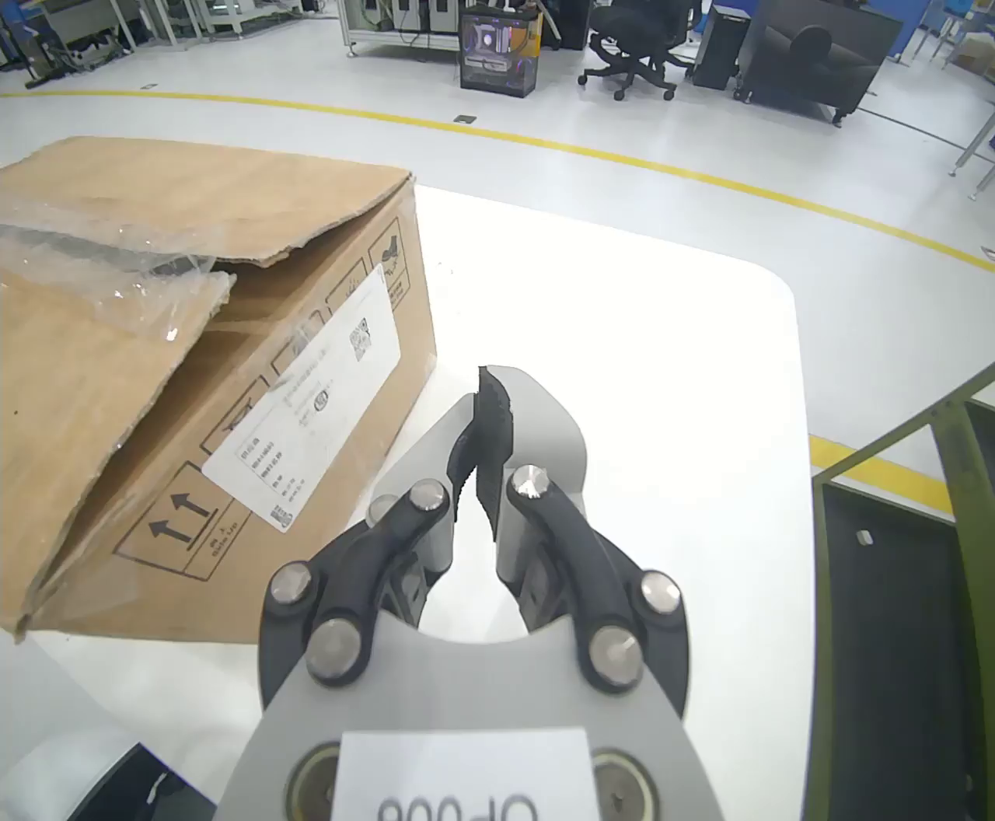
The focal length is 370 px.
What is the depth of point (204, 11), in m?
3.030
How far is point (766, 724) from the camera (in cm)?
19.4
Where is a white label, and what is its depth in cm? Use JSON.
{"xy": [303, 396], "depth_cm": 17.1}
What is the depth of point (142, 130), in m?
2.057
